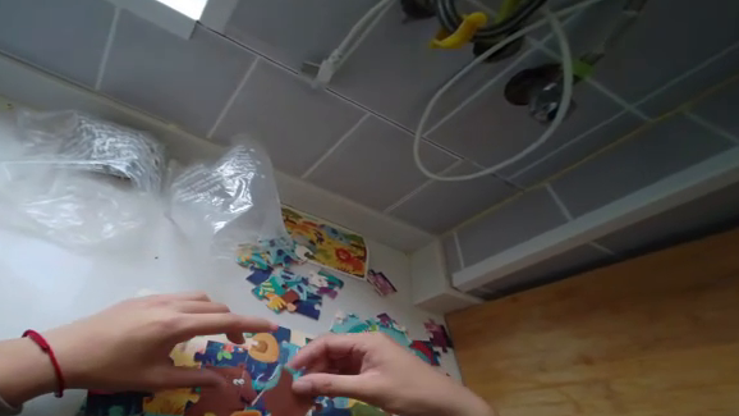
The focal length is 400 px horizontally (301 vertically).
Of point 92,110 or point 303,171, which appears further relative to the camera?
point 303,171

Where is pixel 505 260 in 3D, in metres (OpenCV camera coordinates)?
(0.170, 0.093, 0.572)

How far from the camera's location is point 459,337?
1.938ft

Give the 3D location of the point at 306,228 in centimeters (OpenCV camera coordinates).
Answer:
(-9.3, 3.9, 58.3)

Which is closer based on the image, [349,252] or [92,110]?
[92,110]

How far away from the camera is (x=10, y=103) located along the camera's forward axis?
40.8 centimetres

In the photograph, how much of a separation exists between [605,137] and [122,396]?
2.096ft

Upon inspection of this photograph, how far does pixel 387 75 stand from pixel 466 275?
354 mm

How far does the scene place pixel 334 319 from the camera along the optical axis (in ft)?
1.573

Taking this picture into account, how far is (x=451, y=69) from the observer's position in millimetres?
481

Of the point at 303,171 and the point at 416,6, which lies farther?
the point at 303,171

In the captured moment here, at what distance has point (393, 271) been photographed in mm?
637

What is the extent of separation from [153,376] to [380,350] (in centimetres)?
17.4

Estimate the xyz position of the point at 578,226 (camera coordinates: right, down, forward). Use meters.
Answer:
(0.230, 0.033, 0.531)

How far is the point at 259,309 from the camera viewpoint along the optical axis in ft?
1.384

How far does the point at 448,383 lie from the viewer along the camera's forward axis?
0.985 feet

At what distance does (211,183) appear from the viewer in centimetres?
39.9

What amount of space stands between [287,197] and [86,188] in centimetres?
28.2

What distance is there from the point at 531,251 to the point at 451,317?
171mm

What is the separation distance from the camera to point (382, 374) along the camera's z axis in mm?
299

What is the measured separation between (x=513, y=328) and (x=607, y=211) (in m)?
0.207
